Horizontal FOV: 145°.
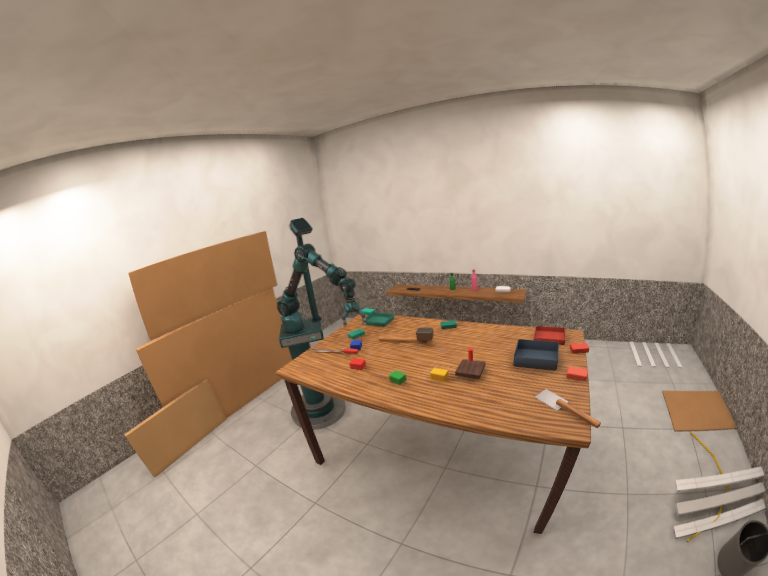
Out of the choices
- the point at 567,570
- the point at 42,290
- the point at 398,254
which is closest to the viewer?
the point at 567,570

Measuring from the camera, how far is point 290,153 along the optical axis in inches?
132.55

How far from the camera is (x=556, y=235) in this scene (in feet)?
8.623

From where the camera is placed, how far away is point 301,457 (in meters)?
1.906

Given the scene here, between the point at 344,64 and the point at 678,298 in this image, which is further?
the point at 678,298

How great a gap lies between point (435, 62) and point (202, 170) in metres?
2.273

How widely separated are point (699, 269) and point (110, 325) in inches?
212.25

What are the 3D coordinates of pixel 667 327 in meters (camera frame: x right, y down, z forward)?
(2.989, 0.417, 2.199)

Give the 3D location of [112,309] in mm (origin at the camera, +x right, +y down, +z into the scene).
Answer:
(-2200, 174, 1767)

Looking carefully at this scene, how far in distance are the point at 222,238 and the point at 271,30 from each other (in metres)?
2.114

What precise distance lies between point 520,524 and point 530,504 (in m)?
0.148

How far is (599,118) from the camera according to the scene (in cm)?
201.2

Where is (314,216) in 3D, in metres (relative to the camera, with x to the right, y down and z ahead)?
(-0.907, -0.933, 3.824)

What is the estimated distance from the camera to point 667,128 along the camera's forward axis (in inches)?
65.14

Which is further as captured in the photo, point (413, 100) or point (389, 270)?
point (389, 270)

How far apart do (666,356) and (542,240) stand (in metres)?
1.832

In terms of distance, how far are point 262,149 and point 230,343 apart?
6.999 ft

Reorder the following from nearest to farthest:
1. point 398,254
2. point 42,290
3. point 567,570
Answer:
point 567,570, point 42,290, point 398,254

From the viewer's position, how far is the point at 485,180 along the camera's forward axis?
2818 millimetres

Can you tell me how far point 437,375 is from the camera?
1.343 meters

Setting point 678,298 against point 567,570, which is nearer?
point 567,570

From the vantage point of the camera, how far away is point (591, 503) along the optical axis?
1124 millimetres

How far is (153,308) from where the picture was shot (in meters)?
1.866
